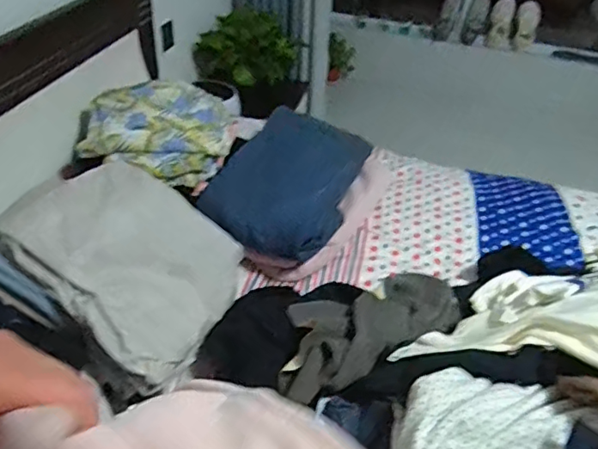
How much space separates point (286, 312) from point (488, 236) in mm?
643

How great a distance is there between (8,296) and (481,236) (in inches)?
41.43

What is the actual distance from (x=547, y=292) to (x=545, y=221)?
50.5cm

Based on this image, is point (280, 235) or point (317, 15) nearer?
point (280, 235)

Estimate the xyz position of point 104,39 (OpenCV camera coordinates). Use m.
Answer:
(-0.497, -0.473, 1.441)

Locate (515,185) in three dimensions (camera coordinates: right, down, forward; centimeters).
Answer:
(63.6, -11.5, 160.6)

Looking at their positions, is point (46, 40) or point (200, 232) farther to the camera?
point (46, 40)

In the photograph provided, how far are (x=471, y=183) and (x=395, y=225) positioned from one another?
12.71 inches

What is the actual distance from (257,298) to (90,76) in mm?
775

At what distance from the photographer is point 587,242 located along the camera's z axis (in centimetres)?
137.5

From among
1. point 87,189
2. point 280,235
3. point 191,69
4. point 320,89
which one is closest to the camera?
point 87,189

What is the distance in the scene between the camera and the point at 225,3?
227.1 cm

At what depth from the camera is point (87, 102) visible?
141.7 cm

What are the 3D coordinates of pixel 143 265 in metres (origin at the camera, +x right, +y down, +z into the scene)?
(-0.271, 0.071, 0.977)

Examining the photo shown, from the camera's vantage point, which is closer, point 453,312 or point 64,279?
point 64,279

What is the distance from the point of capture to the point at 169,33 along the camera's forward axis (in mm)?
1957

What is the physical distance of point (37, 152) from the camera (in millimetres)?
1273

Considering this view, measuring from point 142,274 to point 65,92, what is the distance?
616 mm

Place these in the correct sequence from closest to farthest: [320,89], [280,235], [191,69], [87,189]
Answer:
[87,189]
[280,235]
[191,69]
[320,89]

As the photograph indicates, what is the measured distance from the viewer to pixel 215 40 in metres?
2.101

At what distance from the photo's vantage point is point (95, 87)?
1.466 m

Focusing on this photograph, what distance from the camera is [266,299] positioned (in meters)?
1.046

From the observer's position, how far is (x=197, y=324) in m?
1.012
